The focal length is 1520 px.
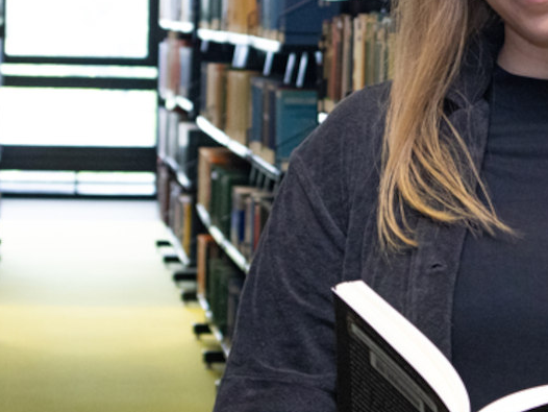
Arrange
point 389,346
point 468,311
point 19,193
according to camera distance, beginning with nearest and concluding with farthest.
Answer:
point 389,346, point 468,311, point 19,193

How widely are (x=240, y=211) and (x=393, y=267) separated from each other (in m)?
4.59

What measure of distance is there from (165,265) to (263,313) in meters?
7.45

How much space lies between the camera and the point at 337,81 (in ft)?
14.9

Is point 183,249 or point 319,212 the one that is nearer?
point 319,212

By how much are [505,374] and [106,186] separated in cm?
1054

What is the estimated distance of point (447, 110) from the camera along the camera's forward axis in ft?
4.59

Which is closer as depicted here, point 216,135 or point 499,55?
point 499,55

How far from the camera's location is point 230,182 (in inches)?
256

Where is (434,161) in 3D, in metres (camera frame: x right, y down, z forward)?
(0.14, -0.04, 1.33)

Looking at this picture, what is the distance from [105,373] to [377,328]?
17.1 feet

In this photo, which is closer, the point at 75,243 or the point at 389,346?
the point at 389,346

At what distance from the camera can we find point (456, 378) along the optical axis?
1101 millimetres

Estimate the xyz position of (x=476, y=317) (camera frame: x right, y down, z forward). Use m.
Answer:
(0.17, 0.10, 1.29)

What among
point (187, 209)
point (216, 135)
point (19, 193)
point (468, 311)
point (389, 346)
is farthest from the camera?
point (19, 193)

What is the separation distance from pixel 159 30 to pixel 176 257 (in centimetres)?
318

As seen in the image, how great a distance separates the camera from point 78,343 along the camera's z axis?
22.1 ft

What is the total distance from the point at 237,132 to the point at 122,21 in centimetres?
519

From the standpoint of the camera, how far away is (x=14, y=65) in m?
11.4

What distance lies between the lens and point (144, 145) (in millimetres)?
11586

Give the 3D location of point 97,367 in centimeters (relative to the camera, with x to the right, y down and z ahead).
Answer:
(-72, 66, 630)

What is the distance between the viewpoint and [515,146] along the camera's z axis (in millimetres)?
1365

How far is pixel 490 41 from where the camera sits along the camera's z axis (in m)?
1.42
